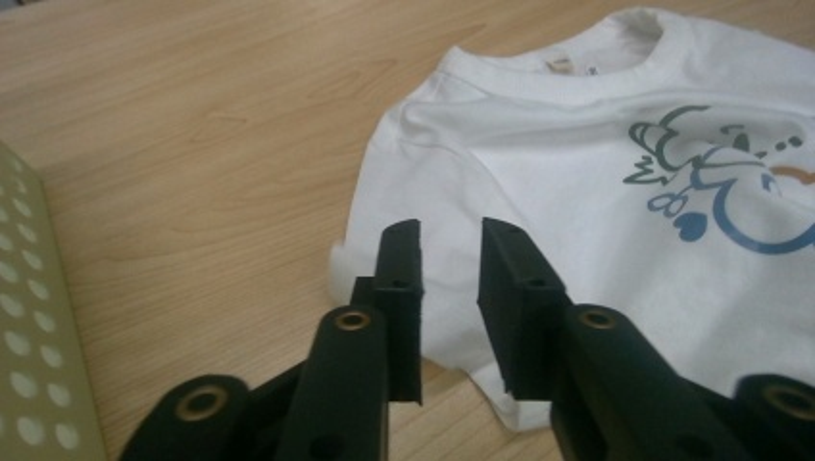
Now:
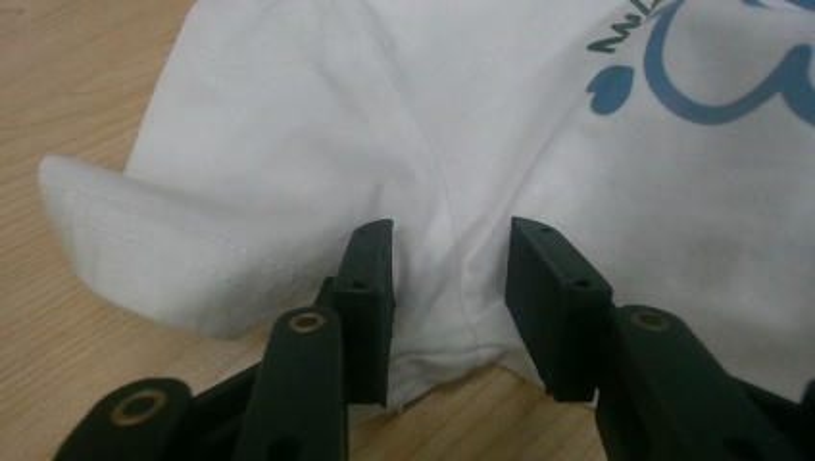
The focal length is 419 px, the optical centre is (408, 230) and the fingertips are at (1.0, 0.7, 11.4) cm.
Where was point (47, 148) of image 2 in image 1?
[262, 216]
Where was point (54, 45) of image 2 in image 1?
[266, 146]
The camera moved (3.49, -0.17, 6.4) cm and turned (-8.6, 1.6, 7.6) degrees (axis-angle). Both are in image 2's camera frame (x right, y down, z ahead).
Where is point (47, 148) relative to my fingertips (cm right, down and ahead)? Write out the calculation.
Match in image 1: (262, 216)
Lens distortion: small
With the camera's turn undone = (262, 216) rotated by (8.6, -1.6, -7.6) degrees = (242, 173)
Parallax in x = 242 - 47 = 195 px
Pixels from centre = 242 - 408 = -166 px
Depth = (focal length * move right - pixels from centre * move ahead) / parallax = (419 * 3.49 - (-166) * 6.4) / 195 = (1462.31 - (-1062.4)) / 195 = 2524.71 / 195 = 12.9 cm
Right of the camera ~ -11.3 cm
Down from the camera ~ -2.6 cm
Offset = (right, down, depth) - fingertips = (-11.3, -2.6, 12.9) - (1.0, 0.7, 11.4) = (-12.3, -3.3, 1.5) cm
Would the fingertips close on that exact spot? no
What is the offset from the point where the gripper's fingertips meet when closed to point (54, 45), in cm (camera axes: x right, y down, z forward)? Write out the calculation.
Match in image 1: (266, 146)
Lens distortion: small
With the camera's turn undone = (266, 146) rotated by (8.6, -1.6, -7.6) degrees = (232, 99)
Parallax in x = 232 - 54 = 178 px
Pixels from centre = 232 - 408 = -176 px
Depth = (focal length * move right - pixels from centre * move ahead) / parallax = (419 * 3.49 - (-176) * 6.4) / 178 = (1462.31 - (-1126.4)) / 178 = 2588.71 / 178 = 14.5 cm
Right of the camera ~ -12.4 cm
Down from the camera ~ -6.6 cm
Offset = (right, down, depth) - fingertips = (-12.4, -6.6, 14.5) - (1.0, 0.7, 11.4) = (-13.4, -7.3, 3.1) cm
Would the fingertips close on that exact spot? no
